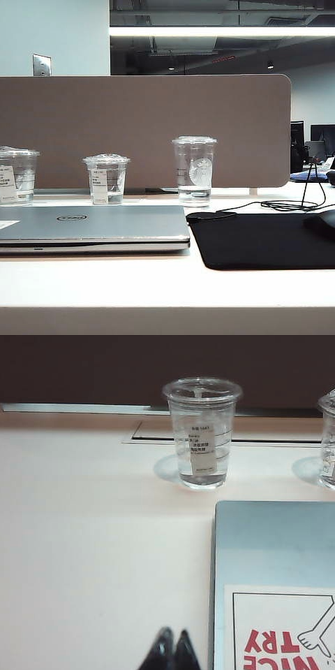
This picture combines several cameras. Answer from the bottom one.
Measured at the fingertips, my distance to the laptop at (323, 581) is 0.21 meters.
